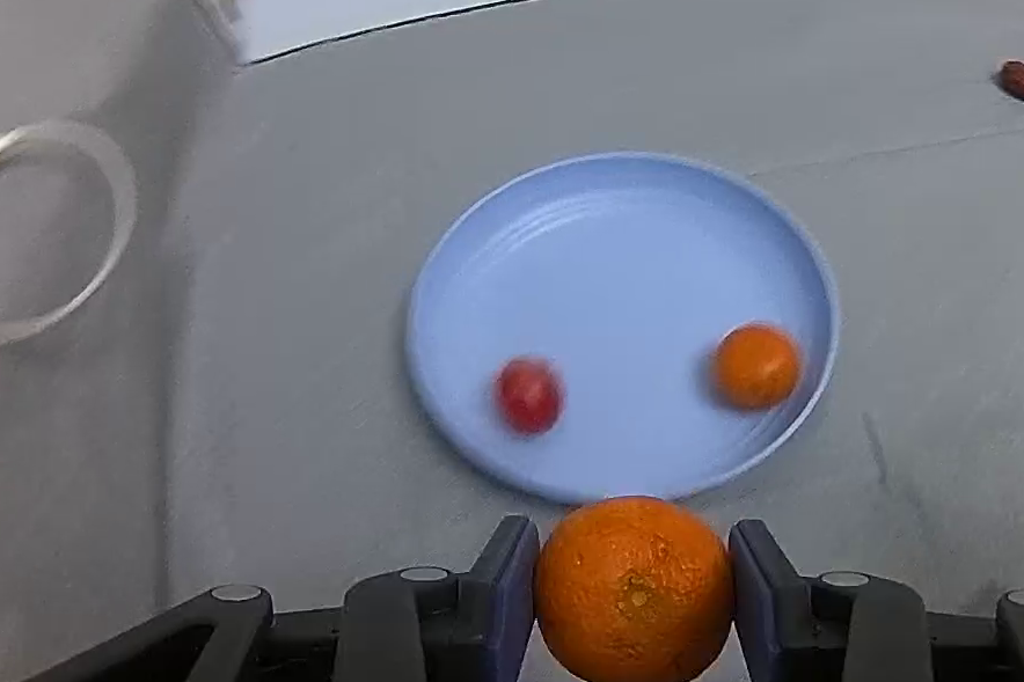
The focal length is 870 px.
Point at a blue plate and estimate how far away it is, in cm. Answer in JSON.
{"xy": [608, 265], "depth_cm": 44.0}
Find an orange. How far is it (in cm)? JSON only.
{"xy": [635, 584], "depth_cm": 12.8}
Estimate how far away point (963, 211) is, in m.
0.464
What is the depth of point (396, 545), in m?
0.363
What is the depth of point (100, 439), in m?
0.316
